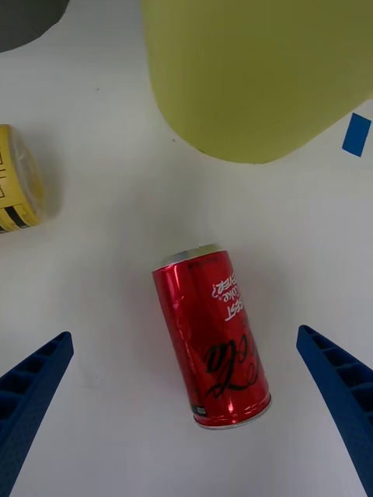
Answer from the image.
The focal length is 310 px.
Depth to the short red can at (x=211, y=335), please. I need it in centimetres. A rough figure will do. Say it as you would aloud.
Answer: eighteen centimetres
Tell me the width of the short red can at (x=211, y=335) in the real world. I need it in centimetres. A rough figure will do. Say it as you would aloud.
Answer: five centimetres
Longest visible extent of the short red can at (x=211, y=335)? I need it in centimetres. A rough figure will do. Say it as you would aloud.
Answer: ten centimetres
